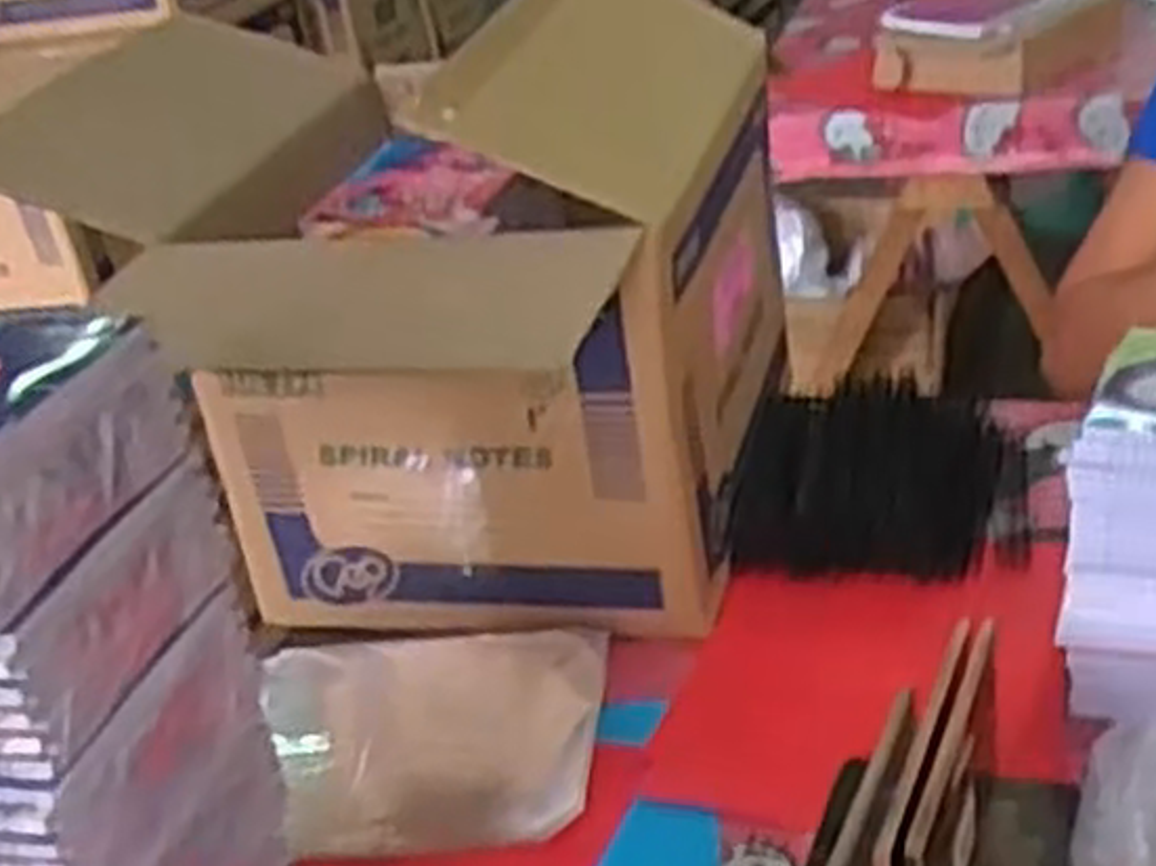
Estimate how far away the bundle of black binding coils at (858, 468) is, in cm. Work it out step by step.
Edge pixels: (734, 475), (1025, 483)
Physical size ~ 21.5 cm
Apparent size = sqrt((1025 - 734)**2 + (483 - 475)**2) = 291 px
Focal length ~ 1610 px
Distance = focal length * physical size / apparent size = 1610 * 21.5 / 291 = 119.0 cm
